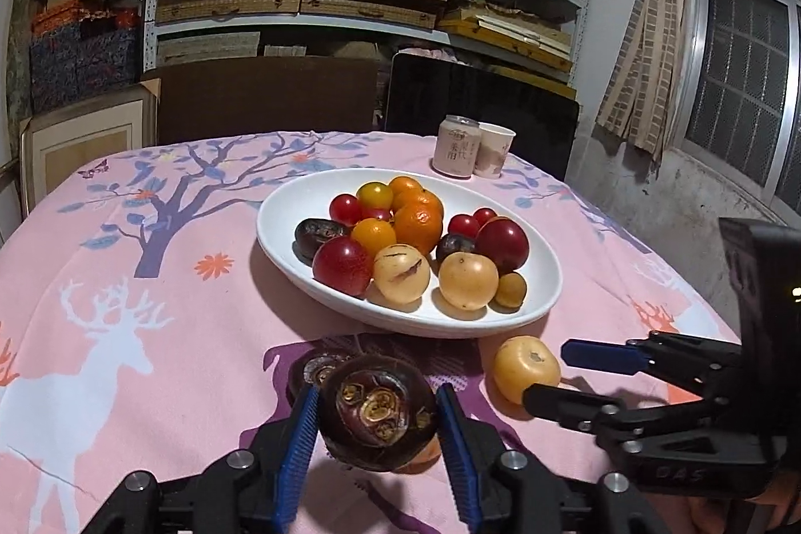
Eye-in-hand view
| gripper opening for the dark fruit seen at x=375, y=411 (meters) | 0.038 |
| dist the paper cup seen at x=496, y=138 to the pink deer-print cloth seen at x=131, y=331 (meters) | 0.533 |
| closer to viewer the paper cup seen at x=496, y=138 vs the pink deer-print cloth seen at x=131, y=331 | pink deer-print cloth |
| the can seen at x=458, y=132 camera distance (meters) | 0.457 |
